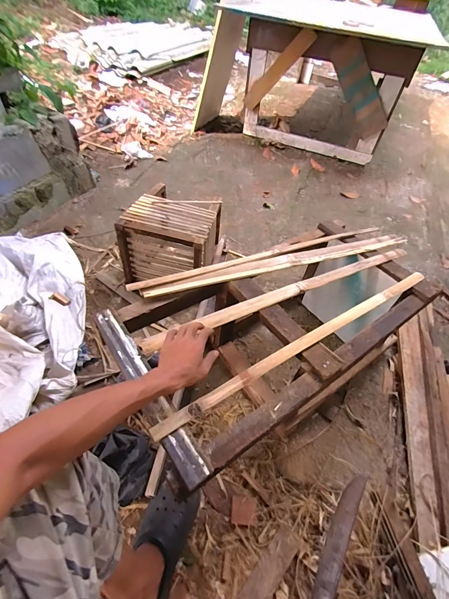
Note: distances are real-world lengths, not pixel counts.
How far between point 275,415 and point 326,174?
1889 millimetres

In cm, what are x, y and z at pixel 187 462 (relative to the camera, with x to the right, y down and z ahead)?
(-6.2, 27.3, 51.4)

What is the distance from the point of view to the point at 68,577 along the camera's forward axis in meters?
0.377

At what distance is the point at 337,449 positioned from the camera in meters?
0.897

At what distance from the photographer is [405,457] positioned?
889mm

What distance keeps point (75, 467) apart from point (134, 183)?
1.666 metres

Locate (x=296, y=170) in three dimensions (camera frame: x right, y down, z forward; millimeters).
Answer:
(486, -866, 2061)

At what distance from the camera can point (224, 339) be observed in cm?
105.6

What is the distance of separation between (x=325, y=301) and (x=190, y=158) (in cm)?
146.7

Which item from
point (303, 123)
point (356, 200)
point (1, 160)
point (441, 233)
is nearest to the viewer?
point (1, 160)

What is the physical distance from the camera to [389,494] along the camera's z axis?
0.722m

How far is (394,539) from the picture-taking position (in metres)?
0.680

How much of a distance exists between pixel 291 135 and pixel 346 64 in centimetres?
52.8

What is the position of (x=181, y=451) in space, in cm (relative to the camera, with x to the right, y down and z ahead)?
(-7.4, 26.1, 52.4)

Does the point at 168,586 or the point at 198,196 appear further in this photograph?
the point at 198,196

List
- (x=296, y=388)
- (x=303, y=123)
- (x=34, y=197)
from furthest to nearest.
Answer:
(x=303, y=123), (x=34, y=197), (x=296, y=388)

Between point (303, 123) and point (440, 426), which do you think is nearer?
point (440, 426)

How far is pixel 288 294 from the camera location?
0.778 m

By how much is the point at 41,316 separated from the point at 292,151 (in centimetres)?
199.6

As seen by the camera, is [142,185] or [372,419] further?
[142,185]

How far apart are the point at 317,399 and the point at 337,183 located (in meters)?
1.599

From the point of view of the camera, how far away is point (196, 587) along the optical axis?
0.691 metres

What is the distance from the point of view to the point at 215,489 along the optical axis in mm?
816
